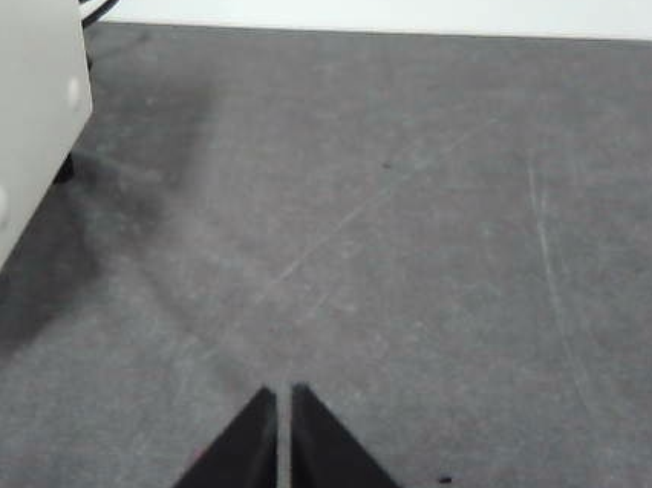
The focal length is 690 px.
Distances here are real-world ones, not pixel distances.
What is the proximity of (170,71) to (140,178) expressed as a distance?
0.184 m

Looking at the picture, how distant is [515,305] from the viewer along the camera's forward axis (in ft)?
1.102

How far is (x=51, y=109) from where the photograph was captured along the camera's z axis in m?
0.336

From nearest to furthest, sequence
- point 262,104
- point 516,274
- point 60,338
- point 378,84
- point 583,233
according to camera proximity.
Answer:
point 60,338 → point 516,274 → point 583,233 → point 262,104 → point 378,84

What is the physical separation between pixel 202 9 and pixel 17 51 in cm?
40.0

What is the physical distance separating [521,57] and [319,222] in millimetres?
349

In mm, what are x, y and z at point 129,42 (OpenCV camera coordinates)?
(-179, -184, 620)

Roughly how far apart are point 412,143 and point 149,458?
0.300 meters

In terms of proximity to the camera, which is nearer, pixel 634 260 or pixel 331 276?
pixel 331 276

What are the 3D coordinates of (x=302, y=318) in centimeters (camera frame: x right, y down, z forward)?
(-1.1, 3.5, 31.7)

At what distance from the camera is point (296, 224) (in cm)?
38.4

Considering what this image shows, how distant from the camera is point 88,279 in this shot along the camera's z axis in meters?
0.330

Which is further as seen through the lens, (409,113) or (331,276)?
(409,113)

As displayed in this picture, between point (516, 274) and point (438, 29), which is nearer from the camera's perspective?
point (516, 274)

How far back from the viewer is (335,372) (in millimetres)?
290

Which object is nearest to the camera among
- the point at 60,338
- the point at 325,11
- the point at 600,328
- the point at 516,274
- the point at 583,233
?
the point at 60,338

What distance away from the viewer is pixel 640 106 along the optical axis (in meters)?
0.555

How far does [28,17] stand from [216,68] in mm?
285

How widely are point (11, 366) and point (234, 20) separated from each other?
0.474 m

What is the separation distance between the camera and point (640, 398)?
29.1 cm

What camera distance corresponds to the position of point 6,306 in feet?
1.012

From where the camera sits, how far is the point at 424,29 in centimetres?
67.8

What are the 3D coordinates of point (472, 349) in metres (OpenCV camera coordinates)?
(0.064, 0.046, 0.308)
